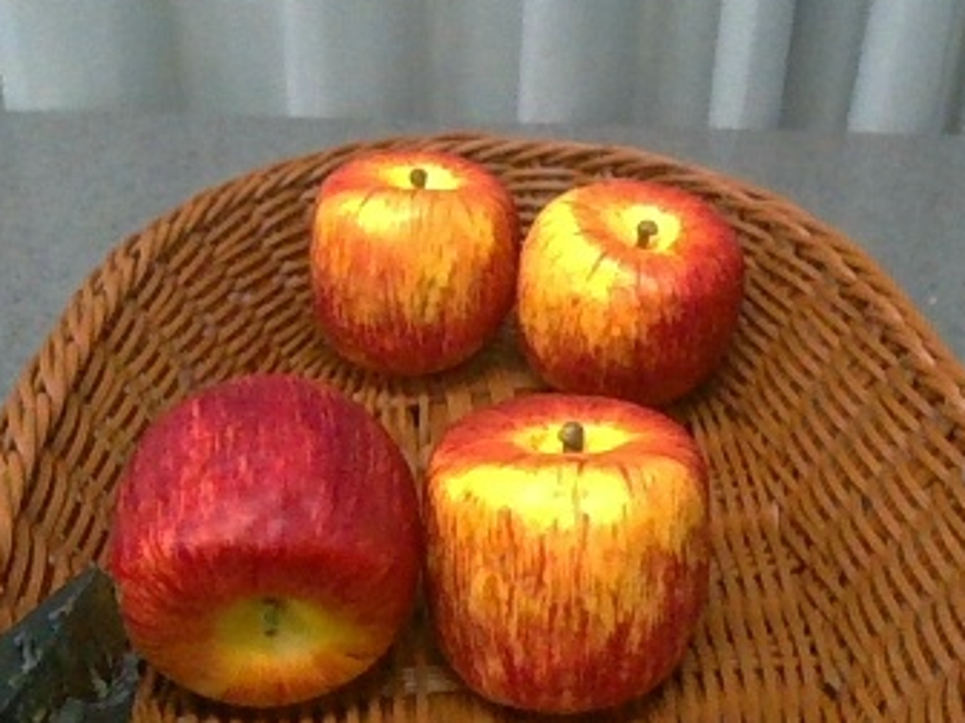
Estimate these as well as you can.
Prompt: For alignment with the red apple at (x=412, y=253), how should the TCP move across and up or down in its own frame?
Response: left: 1.1 inches and down: 3.3 inches

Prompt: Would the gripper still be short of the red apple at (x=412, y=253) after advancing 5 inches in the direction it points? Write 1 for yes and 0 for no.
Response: 1

